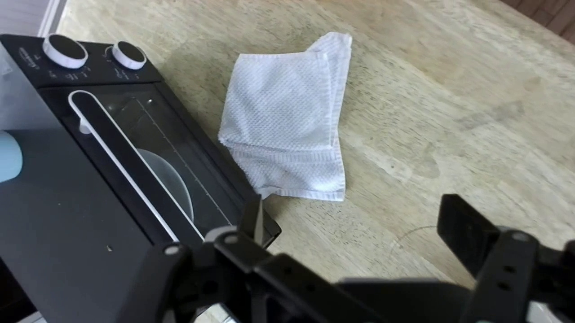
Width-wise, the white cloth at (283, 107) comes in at 6.6in.
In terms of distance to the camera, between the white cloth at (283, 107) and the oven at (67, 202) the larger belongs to the white cloth.
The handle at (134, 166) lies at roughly 12.2in from the camera.
